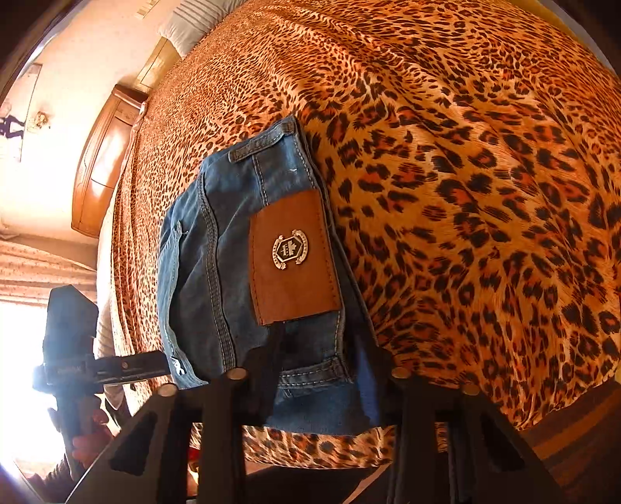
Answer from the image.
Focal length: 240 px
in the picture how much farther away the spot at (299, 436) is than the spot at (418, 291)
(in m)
The additional distance from the camera to the spot at (299, 436), beyond the spot at (418, 291), is 0.039 m.

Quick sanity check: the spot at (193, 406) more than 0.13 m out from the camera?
Nope.

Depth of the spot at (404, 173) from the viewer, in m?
The spot at (404, 173) has a depth from the camera of 0.143 m.

